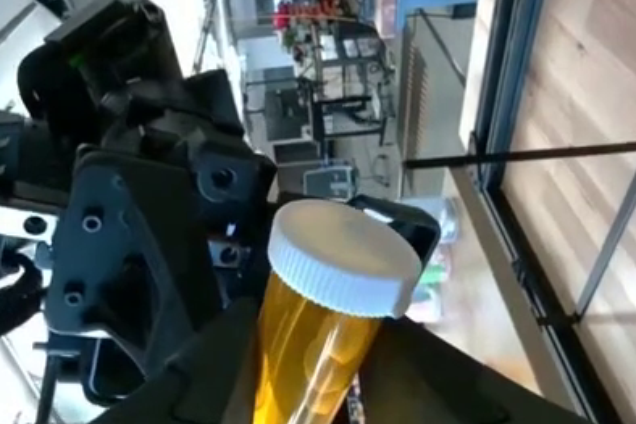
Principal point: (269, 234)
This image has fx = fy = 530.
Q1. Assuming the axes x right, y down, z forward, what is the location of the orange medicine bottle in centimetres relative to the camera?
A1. (0.7, 2.3, 9.1)

